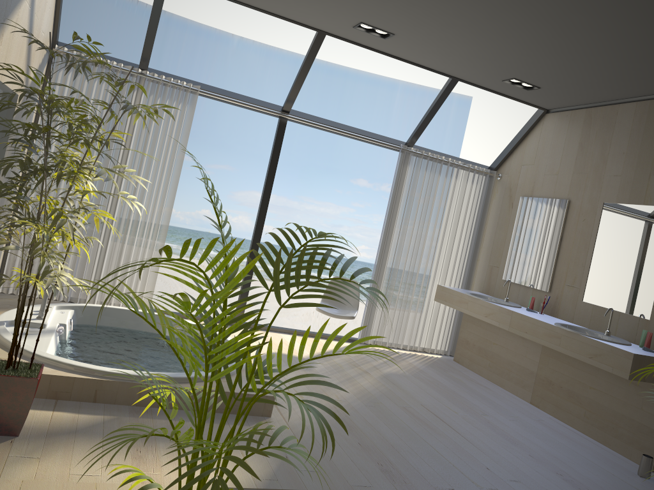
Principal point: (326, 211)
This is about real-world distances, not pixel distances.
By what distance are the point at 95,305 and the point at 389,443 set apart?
2.46 metres

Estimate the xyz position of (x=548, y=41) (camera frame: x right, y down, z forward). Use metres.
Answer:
(1.56, -1.19, 3.97)

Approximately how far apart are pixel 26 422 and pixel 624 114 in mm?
4852

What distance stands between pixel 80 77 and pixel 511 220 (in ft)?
14.2

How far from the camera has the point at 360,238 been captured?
1619 cm

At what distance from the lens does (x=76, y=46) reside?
251 cm

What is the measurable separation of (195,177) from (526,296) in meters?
11.4

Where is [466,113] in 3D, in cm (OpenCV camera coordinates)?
(403, -281, 1631)

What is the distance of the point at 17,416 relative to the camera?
2.40 metres

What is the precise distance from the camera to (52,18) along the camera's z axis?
4414 millimetres

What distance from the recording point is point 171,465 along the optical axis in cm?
247

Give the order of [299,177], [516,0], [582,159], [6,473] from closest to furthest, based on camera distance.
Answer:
[6,473], [516,0], [582,159], [299,177]

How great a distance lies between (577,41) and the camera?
386 cm

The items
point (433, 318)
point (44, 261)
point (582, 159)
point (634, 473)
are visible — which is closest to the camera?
point (44, 261)

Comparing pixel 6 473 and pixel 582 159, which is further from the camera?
pixel 582 159

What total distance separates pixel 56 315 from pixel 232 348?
116 inches

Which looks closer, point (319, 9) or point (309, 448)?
point (309, 448)

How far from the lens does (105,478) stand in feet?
7.36

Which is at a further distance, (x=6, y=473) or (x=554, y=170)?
(x=554, y=170)

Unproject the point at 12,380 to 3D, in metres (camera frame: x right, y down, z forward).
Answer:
(-1.32, 0.71, 2.37)

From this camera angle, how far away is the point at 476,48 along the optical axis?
4.42 metres

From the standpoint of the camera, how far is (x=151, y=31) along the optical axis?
15.4 feet

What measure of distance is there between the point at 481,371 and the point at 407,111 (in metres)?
11.6
